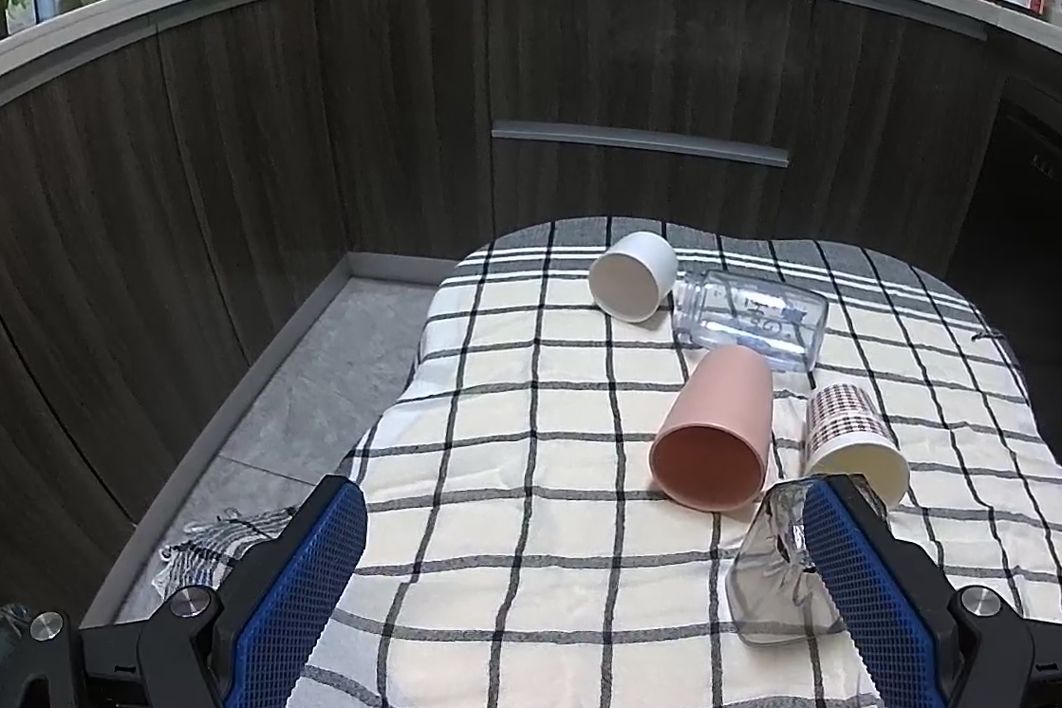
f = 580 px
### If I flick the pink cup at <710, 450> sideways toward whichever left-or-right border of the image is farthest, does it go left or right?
left

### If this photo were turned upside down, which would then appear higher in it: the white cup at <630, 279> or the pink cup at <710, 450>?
the pink cup

